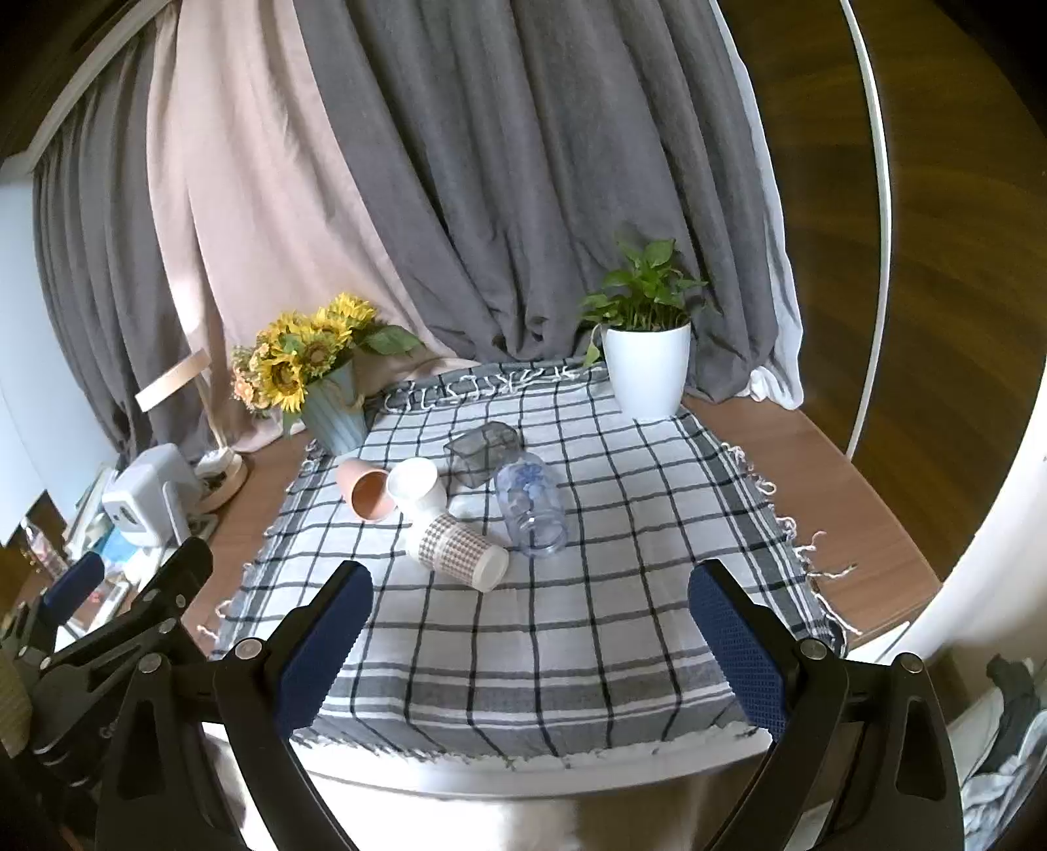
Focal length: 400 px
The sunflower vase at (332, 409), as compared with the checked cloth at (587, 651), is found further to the left in the image.
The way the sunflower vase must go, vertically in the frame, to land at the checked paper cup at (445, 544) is down.
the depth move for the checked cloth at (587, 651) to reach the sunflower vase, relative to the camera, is farther
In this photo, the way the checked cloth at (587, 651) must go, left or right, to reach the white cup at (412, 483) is left.
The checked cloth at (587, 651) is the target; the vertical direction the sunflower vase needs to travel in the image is down.
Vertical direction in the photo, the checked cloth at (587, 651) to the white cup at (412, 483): up.
